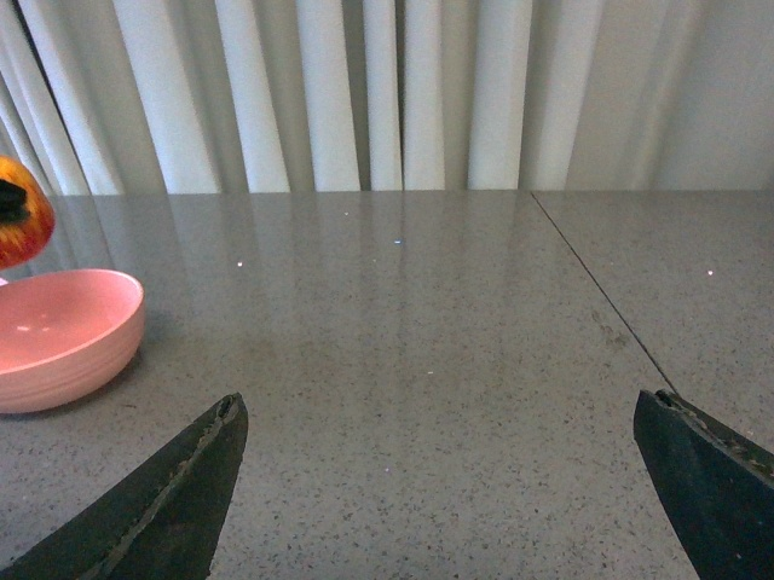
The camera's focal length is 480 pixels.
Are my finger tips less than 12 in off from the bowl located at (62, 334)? no
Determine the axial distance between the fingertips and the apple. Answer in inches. 8.8
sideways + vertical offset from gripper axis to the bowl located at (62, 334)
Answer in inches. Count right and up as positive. (-10.7, -5.9)
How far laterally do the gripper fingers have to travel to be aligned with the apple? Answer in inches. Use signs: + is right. -10.0
